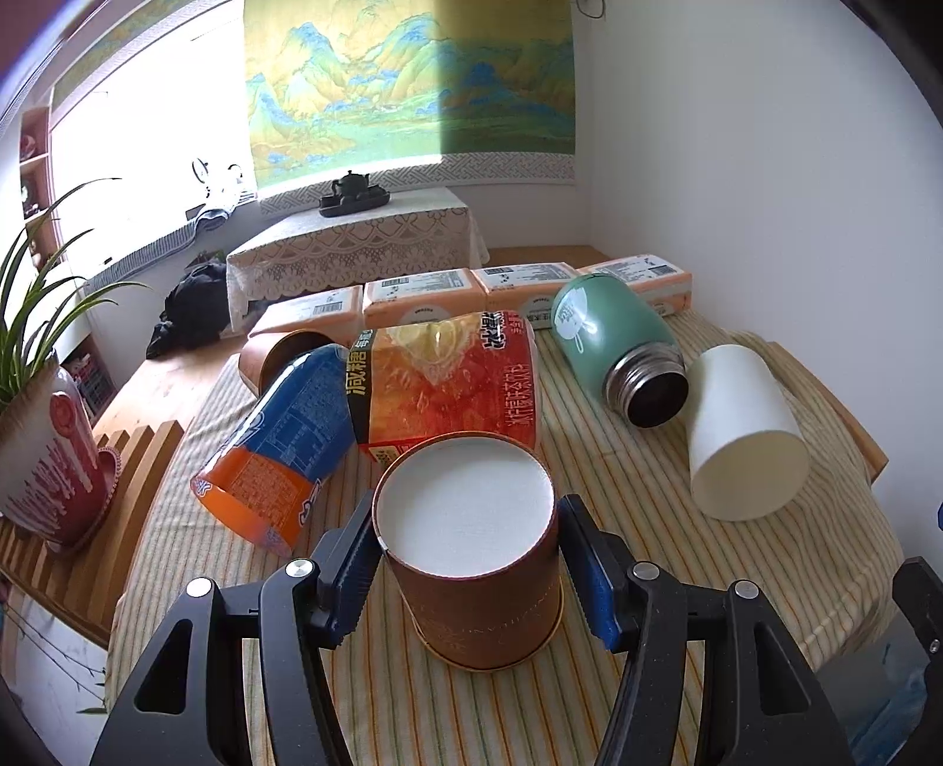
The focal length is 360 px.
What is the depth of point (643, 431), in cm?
24.1
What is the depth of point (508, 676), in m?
0.12
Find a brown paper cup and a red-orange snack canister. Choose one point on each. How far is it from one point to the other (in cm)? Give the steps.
Brown paper cup: at (472, 560), depth ≈ 8.6 cm
Red-orange snack canister: at (449, 384), depth ≈ 17.7 cm
Gap across the image ≈ 5.0 cm
Depth gap = 17.7 − 8.6 = 9.1 cm
Straight-line distance = √(gap across the image² + depth gap²) = √(5.0² + 9.1²) = 10.4 cm
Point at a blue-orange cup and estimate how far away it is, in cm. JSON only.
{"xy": [283, 441], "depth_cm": 16.6}
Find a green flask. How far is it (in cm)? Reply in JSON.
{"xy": [617, 353], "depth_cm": 21.2}
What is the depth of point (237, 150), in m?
1.54
